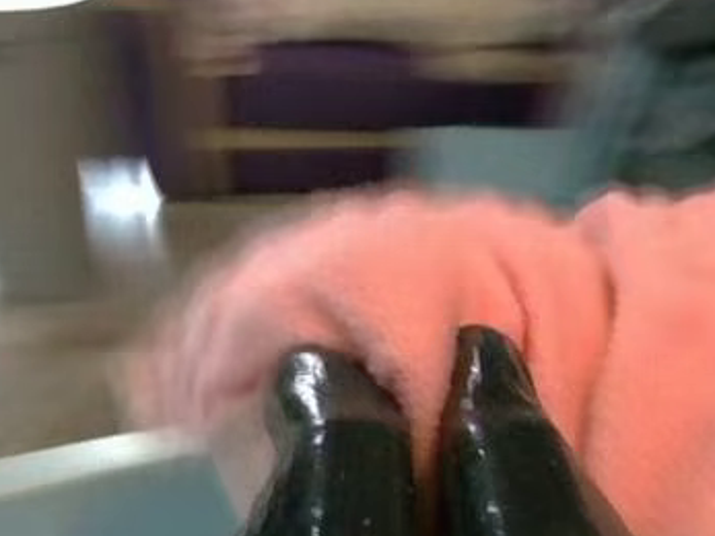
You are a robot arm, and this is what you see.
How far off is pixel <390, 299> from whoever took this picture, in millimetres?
96 mm.

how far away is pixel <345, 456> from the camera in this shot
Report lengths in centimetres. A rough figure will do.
7 cm.

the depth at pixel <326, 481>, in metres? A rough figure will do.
0.07 m.

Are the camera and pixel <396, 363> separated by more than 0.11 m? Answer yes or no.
No.

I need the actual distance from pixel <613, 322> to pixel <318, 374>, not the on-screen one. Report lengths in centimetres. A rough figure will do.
5 cm.

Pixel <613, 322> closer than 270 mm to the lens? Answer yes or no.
Yes.

